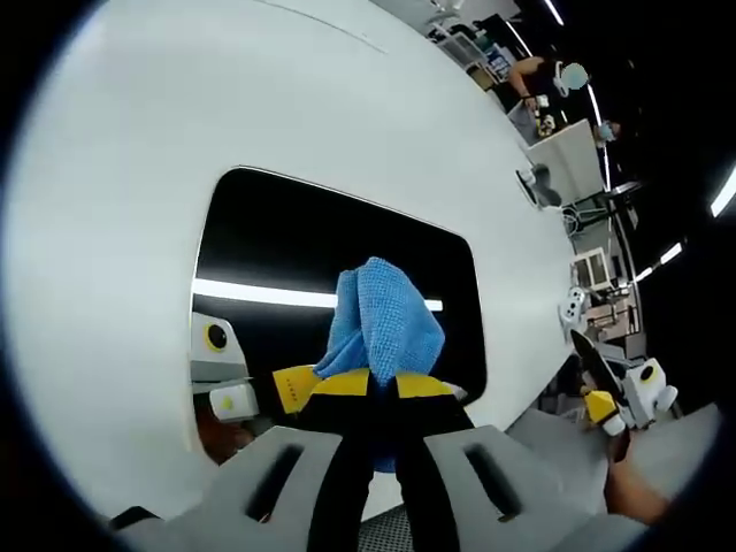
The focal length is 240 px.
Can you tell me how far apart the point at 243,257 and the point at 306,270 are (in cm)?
3.6

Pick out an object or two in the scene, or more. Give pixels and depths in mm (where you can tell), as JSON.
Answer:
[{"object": "mirror", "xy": [288, 248]}, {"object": "cloth", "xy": [385, 316], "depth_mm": 127}]

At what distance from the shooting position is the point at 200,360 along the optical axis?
85 millimetres

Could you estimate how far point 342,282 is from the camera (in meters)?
0.142

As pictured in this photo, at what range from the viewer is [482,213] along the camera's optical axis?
304 mm

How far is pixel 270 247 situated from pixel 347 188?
7.6 cm

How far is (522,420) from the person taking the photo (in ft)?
0.816

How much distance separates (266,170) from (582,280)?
1.298 m

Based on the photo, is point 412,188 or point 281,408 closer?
point 281,408

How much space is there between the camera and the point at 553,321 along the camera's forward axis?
0.443 meters

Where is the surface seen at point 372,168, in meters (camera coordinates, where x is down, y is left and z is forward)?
(-0.086, 0.005, 0.191)

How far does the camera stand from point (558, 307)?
500 mm

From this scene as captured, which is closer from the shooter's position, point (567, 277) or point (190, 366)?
point (190, 366)

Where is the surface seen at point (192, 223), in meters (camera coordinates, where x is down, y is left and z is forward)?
(-0.025, 0.097, 0.098)

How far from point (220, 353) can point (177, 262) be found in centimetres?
4.9

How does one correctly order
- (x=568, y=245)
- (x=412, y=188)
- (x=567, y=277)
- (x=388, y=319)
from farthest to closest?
(x=568, y=245)
(x=567, y=277)
(x=412, y=188)
(x=388, y=319)

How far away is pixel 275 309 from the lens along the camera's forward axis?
0.115 m

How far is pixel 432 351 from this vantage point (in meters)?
0.149
